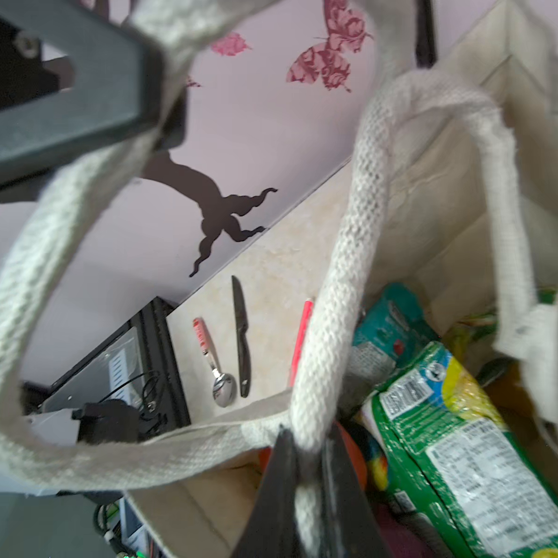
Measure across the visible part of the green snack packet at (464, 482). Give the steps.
Actual size: about 7.5 cm
Opposite edges: (420, 514), (517, 445)
Size in pixels = sqrt((517 - 420)^2 + (514 - 445)^2) = 119 px
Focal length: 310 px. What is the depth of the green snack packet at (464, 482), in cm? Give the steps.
Depth = focal length * actual size / size in pixels = 310 * 7.5 / 119 = 19.5 cm
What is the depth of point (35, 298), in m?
0.074
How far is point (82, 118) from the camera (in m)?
0.064
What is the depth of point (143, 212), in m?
0.554
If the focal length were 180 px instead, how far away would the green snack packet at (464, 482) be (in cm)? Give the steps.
Depth = focal length * actual size / size in pixels = 180 * 7.5 / 119 = 11.3 cm
